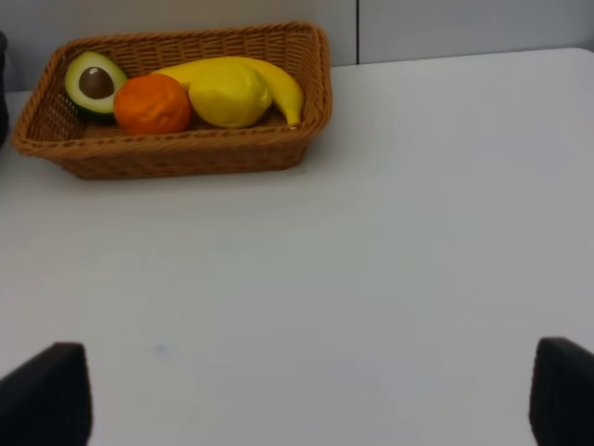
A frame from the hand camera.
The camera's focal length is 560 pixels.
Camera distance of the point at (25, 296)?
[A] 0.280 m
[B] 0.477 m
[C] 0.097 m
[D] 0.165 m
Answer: B
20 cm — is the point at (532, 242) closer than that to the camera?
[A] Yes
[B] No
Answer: B
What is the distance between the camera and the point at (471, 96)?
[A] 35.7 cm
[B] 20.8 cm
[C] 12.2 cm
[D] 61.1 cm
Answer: D
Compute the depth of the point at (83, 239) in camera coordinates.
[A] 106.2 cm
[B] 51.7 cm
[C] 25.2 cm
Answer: B
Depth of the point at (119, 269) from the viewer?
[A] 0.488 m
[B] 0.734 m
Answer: A
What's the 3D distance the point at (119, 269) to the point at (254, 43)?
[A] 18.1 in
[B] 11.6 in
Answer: B
